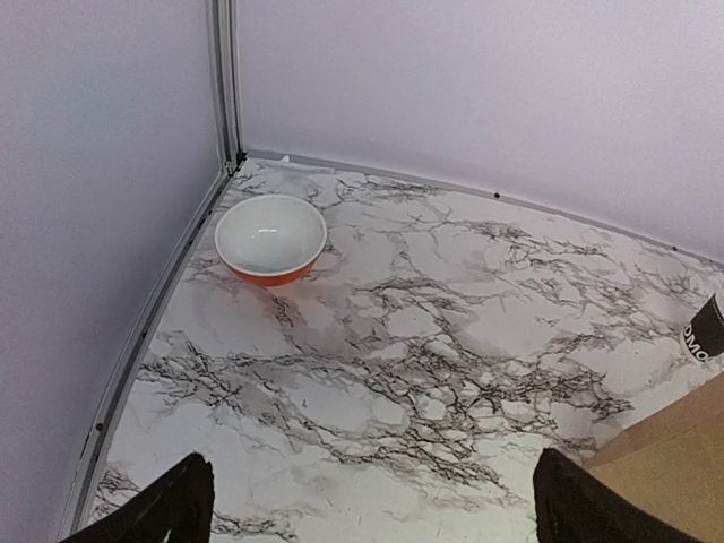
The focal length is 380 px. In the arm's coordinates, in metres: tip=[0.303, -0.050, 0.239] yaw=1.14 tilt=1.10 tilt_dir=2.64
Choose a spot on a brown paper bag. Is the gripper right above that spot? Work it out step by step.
Brown paper bag: at (664, 464)
Where the gripper would land: (334, 515)
Offset right in the picture ≈ 0.223 m
Offset up in the picture ≈ -0.001 m
Picture right, in the arm's axes = (cos(yaw), sin(yaw)) = (cos(1.14), sin(1.14)) = (0.418, 0.909)
Picture up, in the arm's axes = (-sin(yaw), cos(yaw)) = (-0.909, 0.418)
Move = offset right × picture right + offset up × picture up = 0.223 × (0.418, 0.909) + (-0.001) × (-0.909, 0.418) = (0.094, 0.202) m
Goal = tip + move = (0.303, -0.050) + (0.094, 0.202) = (0.397, 0.152) m
Distance to move = √(0.094² + 0.202²) = 0.223 m
Lined up (within 0.02 m)? 0.223 ≥ 0.02, so no
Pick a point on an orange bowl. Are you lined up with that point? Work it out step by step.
Orange bowl: at (269, 238)
Where the gripper would land: (334, 515)
Offset right in the picture ≈ -0.086 m
Offset up in the picture ≈ 0.281 m
Picture right, in the arm's axes = (cos(yaw), sin(yaw)) = (cos(1.14), sin(1.14)) = (0.418, 0.909)
Picture up, in the arm's axes = (-sin(yaw), cos(yaw)) = (-0.909, 0.418)
Move = offset right × picture right + offset up × picture up = -0.086 × (0.418, 0.909) + 0.281 × (-0.909, 0.418) = (-0.291, 0.039) m
Goal = tip + move = (0.303, -0.050) + (-0.291, 0.039) = (0.012, -0.011) m
Distance to move = √((-0.291)² + 0.039²) = 0.294 m
Lined up (within 0.02 m)? 0.294 ≥ 0.02, so no
